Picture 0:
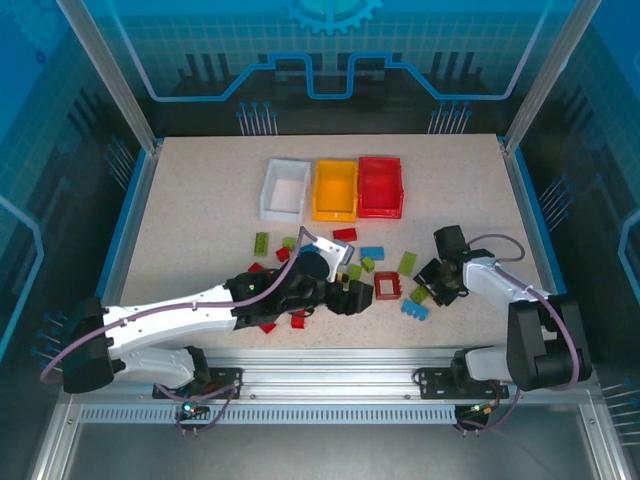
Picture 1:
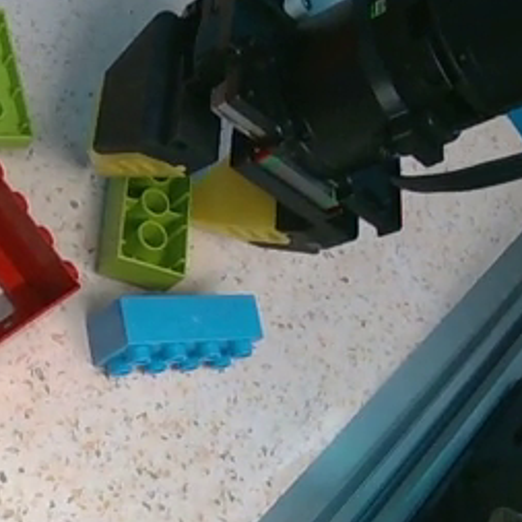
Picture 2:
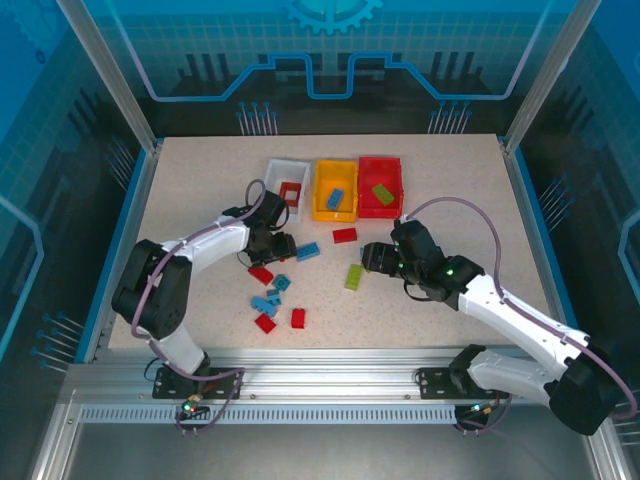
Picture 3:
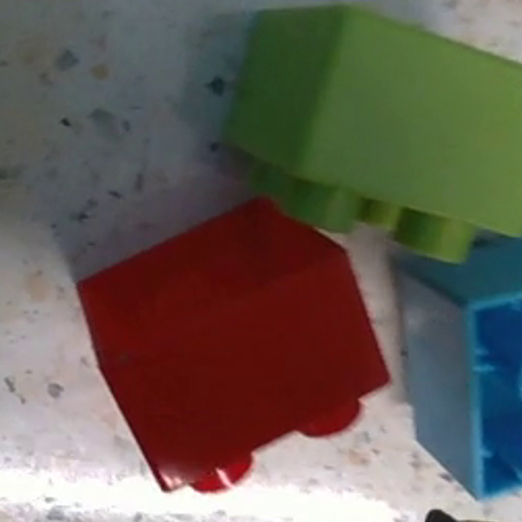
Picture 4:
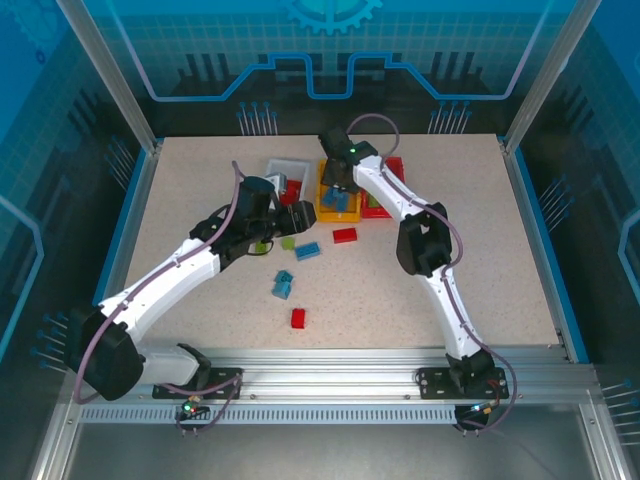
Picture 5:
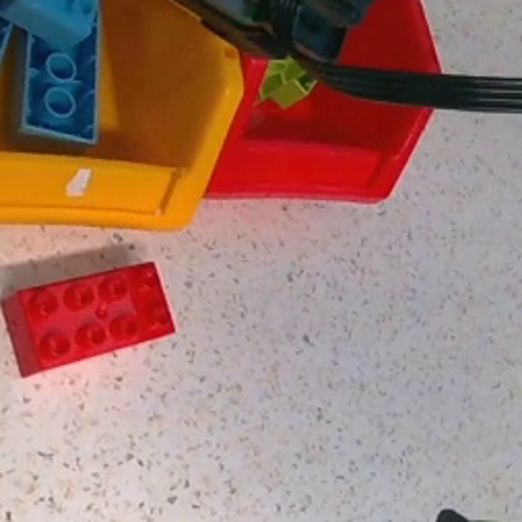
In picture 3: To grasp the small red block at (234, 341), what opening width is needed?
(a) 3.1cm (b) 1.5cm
(a)
